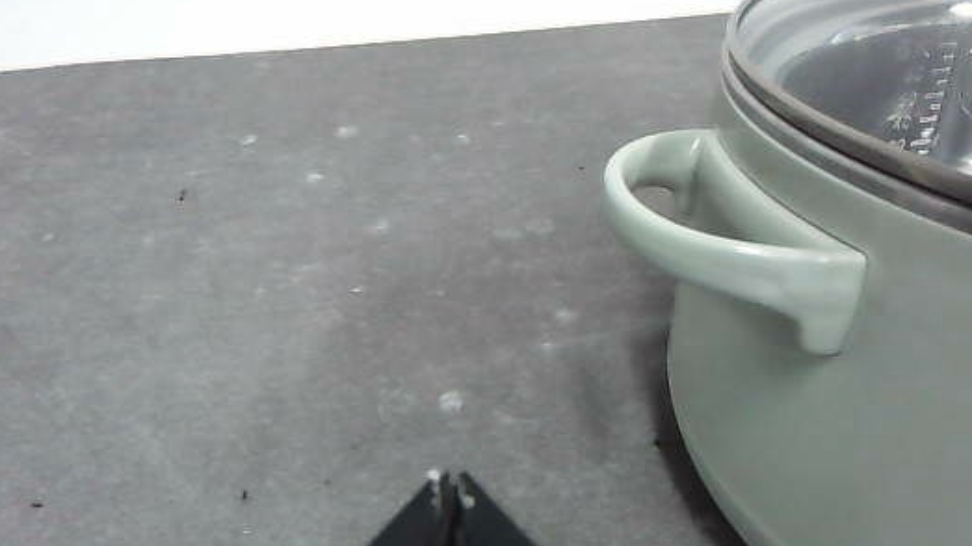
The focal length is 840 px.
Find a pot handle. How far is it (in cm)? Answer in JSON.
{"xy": [811, 283], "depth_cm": 17.5}
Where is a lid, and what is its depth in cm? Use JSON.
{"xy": [893, 51], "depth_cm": 28.4}
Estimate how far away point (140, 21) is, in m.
0.710
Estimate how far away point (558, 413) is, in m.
0.327
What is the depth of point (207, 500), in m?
0.300
